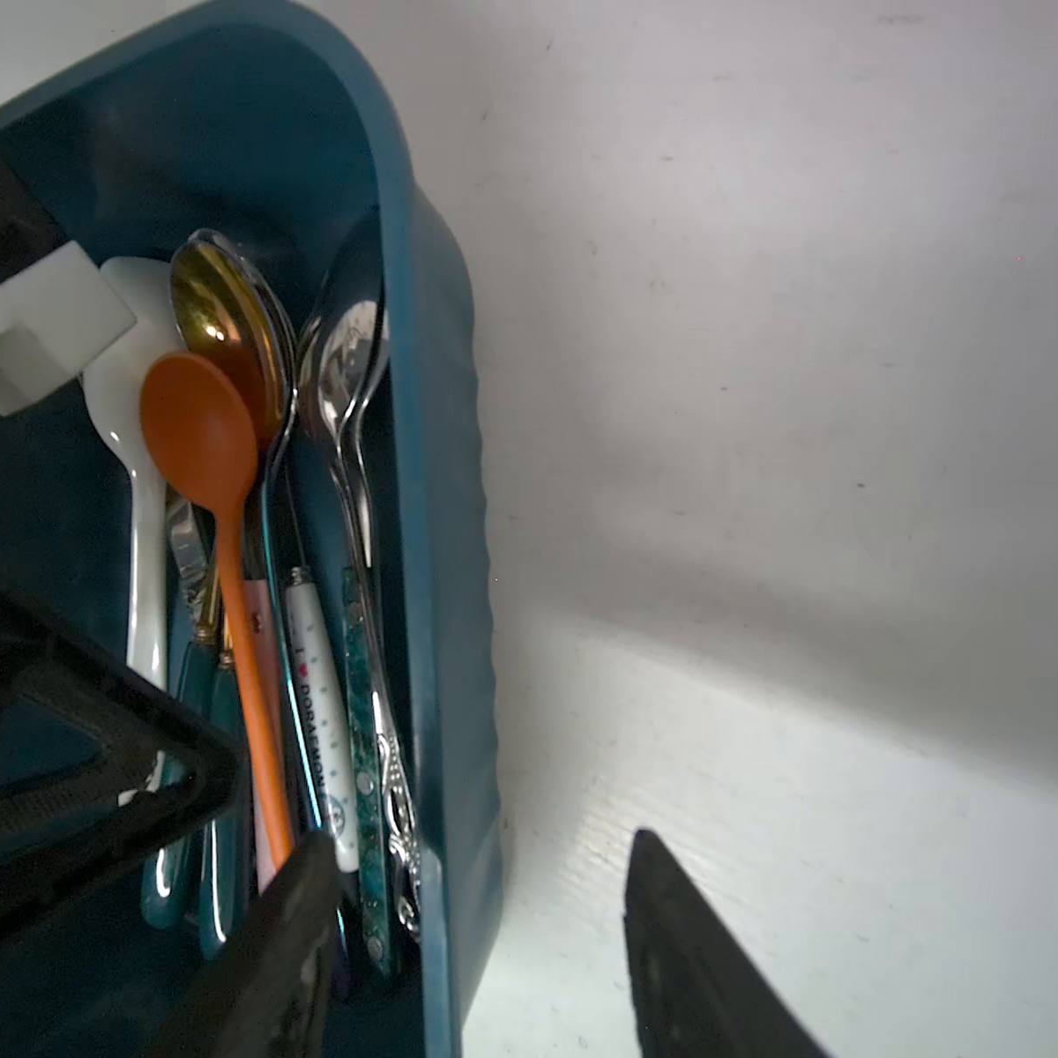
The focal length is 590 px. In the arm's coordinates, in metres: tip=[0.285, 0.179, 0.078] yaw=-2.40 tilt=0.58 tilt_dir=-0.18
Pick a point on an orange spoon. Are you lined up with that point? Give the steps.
Orange spoon: pixel (203, 439)
Spot straight below the gripper: (560, 725)
Gap right in the picture ≈ -0.107 m
Gap up in the picture ≈ 0.075 m
Picture right, in the arm's axes = (cos(yaw), sin(yaw)) = (cos(-2.40), sin(-2.40)) = (-0.737, -0.675)
Picture up, in the arm's axes = (-sin(yaw), cos(yaw)) = (0.675, -0.737)
Move = gap right * picture right + gap up * picture up = -0.107 * (-0.737, -0.675) + 0.075 * (0.675, -0.737) = (0.129, 0.017) m
Target = tip + move = (0.285, 0.179) + (0.129, 0.017) = (0.414, 0.196) m
Distance to move = sqrt(0.129^2 + 0.017^2) = 0.130 m
Lined up (within 0.02 m)? 0.130 >= 0.02, so no
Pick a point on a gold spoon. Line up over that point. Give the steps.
Gold spoon: pixel (220, 311)
Spot straight below the gripper: (560, 725)
Gap right in the picture ≈ -0.096 m
Gap up in the picture ≈ 0.108 m
Picture right, in the arm's axes = (cos(yaw), sin(yaw)) = (cos(-2.40), sin(-2.40)) = (-0.737, -0.675)
Picture up, in the arm's axes = (-sin(yaw), cos(yaw)) = (0.675, -0.737)
Move = gap right * picture right + gap up * picture up = -0.096 * (-0.737, -0.675) + 0.108 * (0.675, -0.737) = (0.144, -0.015) m
Target = tip + move = (0.285, 0.179) + (0.144, -0.015) = (0.429, 0.164) m
Distance to move = sqrt(0.144^2 + (-0.015)^2) = 0.145 m
Lined up already (within 0.02 m)? 0.145 >= 0.02, so no
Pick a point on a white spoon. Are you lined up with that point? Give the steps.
White spoon: pixel (143, 549)
Spot straight below the gripper: (560, 725)
Gap right in the picture ≈ -0.143 m
Gap up in the picture ≈ 0.041 m
Picture right, in the arm's axes = (cos(yaw), sin(yaw)) = (cos(-2.40), sin(-2.40)) = (-0.737, -0.675)
Picture up, in the arm's axes = (-sin(yaw), cos(yaw)) = (0.675, -0.737)
Move = gap right * picture right + gap up * picture up = -0.143 * (-0.737, -0.675) + 0.041 * (0.675, -0.737) = (0.133, 0.066) m
Target = tip + move = (0.285, 0.179) + (0.133, 0.066) = (0.418, 0.245) m
Distance to move = sqrt(0.133^2 + 0.066^2) = 0.148 m
Lined up (within 0.02 m)? 0.148 >= 0.02, so no
